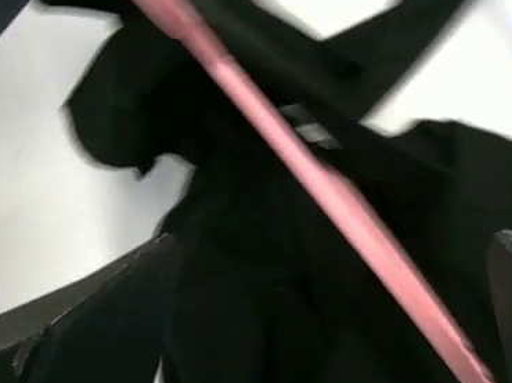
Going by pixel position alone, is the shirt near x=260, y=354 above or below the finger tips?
below

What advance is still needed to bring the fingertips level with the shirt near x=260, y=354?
about 1.9 in

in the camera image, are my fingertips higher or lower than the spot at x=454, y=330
higher

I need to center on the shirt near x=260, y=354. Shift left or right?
left

